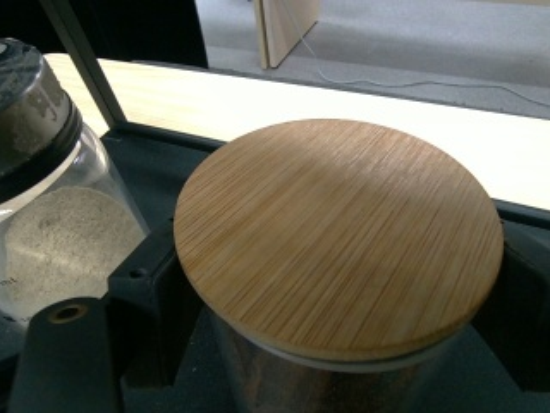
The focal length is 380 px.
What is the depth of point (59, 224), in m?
0.106
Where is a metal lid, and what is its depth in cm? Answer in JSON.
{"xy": [6, 117], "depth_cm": 8.6}
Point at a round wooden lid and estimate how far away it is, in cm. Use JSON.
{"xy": [339, 233], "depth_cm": 6.3}
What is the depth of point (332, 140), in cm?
8.2
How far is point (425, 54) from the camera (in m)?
1.682
